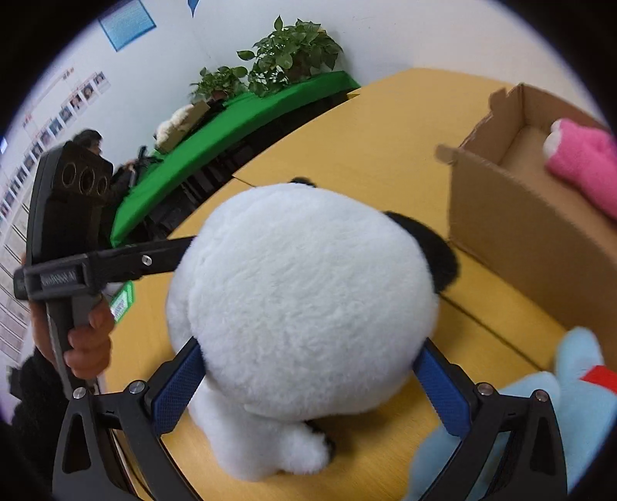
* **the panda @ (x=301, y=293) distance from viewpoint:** 8.7 centimetres
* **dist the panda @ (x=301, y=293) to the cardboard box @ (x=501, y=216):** 12.7 centimetres
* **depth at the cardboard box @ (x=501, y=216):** 10.7 centimetres
